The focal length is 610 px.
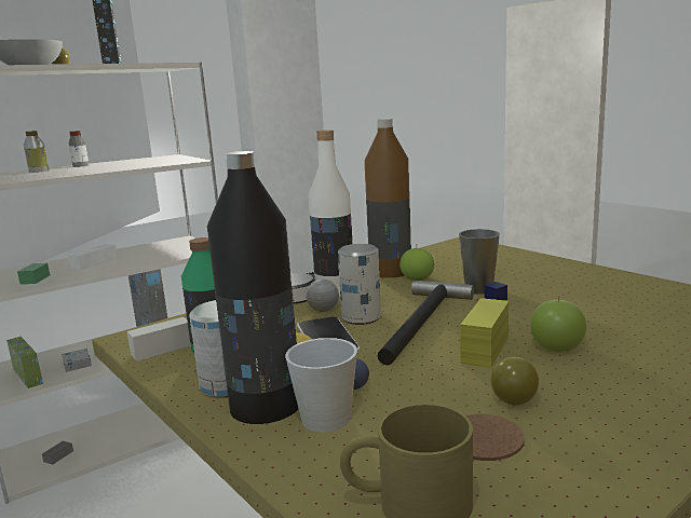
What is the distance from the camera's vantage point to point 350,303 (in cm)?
98.8

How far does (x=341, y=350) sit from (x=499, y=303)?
0.282 metres

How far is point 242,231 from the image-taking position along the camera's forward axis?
2.163ft

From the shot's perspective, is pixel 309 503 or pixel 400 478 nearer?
pixel 400 478

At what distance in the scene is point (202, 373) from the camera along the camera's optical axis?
0.788 metres

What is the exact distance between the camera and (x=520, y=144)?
2.562m

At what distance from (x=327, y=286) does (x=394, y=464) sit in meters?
0.542

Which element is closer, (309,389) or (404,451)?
(404,451)

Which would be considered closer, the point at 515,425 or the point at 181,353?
the point at 515,425

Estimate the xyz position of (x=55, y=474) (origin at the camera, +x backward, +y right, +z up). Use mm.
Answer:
(-1853, -851, -634)

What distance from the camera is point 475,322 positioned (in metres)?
0.825

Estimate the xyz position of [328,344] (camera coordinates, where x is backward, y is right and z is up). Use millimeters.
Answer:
(-736, -20, -103)

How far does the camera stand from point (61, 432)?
82.00 inches

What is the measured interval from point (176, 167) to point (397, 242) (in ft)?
2.955

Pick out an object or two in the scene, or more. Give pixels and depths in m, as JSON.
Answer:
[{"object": "mug", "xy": [419, 473], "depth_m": 0.509}, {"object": "ball", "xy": [514, 381], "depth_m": 0.694}, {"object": "hammer", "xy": [422, 314], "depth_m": 0.964}, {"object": "coaster", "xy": [495, 437], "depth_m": 0.653}]

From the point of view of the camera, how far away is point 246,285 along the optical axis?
0.676 meters

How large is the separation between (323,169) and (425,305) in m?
0.309

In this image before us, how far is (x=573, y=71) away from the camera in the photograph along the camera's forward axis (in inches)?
90.46
